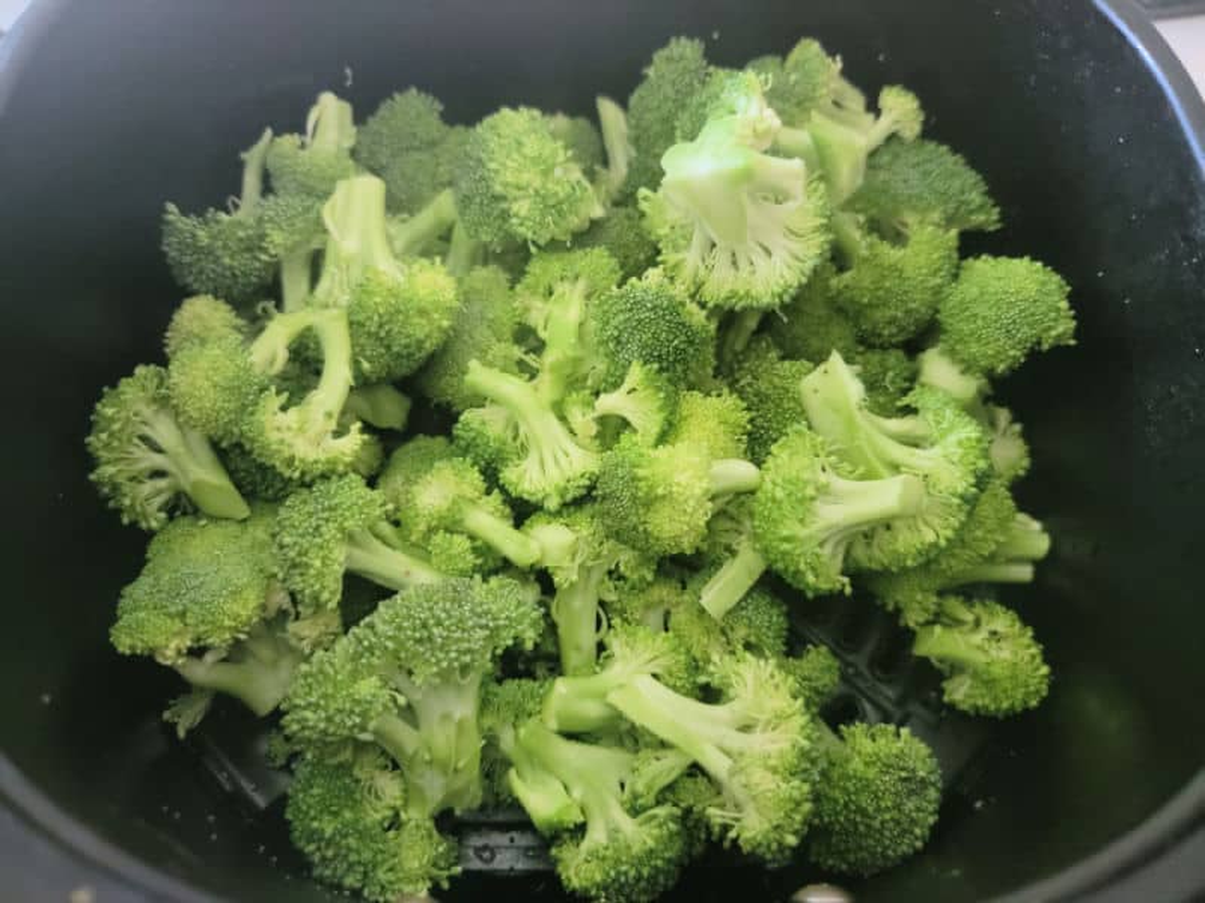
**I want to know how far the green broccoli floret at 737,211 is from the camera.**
Looking through the camera, the green broccoli floret at 737,211 is about 31.4 centimetres away.

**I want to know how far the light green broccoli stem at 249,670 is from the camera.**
Looking through the camera, the light green broccoli stem at 249,670 is about 32.9 centimetres away.

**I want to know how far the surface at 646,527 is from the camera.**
Looking through the camera, the surface at 646,527 is about 31.2 centimetres away.

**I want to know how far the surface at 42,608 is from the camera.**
Looking through the camera, the surface at 42,608 is about 30.4 centimetres away.

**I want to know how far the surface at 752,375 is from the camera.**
Looking through the camera, the surface at 752,375 is about 34.2 centimetres away.

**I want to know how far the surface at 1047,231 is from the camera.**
Looking through the camera, the surface at 1047,231 is about 34.8 centimetres away.

